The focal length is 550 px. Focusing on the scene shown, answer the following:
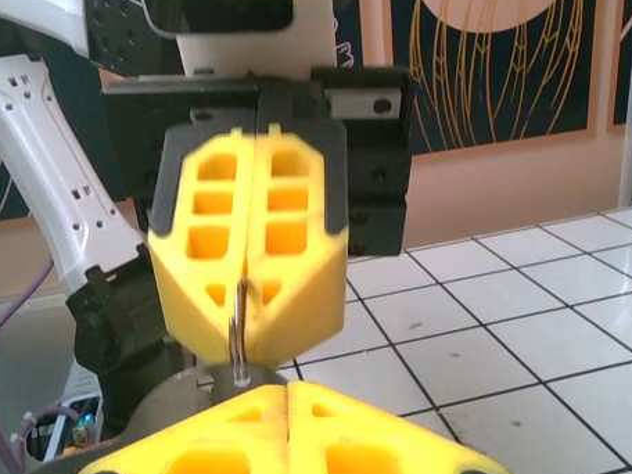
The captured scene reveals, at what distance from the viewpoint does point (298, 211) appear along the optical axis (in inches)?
5.72

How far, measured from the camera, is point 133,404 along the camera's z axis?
44.7 cm

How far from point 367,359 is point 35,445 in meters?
0.31

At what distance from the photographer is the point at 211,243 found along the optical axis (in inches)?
5.45

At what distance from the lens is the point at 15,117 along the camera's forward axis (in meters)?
0.41

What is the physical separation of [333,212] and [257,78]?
0.06 meters

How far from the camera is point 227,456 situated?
0.233ft

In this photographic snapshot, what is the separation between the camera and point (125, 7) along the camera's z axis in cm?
26.6

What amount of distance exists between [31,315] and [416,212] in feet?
1.83

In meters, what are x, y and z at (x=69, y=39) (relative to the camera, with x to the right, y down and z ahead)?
(-0.145, -0.117, 0.308)

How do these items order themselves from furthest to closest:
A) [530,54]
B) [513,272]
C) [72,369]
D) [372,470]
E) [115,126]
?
1. [530,54]
2. [513,272]
3. [72,369]
4. [115,126]
5. [372,470]

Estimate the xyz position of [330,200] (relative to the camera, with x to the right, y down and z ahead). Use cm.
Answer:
(0.4, -1.0, 14.2)

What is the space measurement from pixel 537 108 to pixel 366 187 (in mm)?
734

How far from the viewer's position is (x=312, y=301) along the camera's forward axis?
0.439 feet

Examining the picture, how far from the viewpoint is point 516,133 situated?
840 mm

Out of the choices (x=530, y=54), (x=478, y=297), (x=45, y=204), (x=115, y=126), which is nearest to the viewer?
(x=115, y=126)

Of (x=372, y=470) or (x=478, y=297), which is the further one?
(x=478, y=297)

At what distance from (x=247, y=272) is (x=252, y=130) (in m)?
0.05

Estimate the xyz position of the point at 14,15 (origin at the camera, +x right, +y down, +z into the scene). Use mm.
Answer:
(-199, -146, 340)

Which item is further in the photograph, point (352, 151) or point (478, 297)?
point (478, 297)

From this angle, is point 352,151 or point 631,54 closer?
point 352,151

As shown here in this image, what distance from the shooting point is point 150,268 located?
0.45 metres

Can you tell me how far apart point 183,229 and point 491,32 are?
0.76 meters
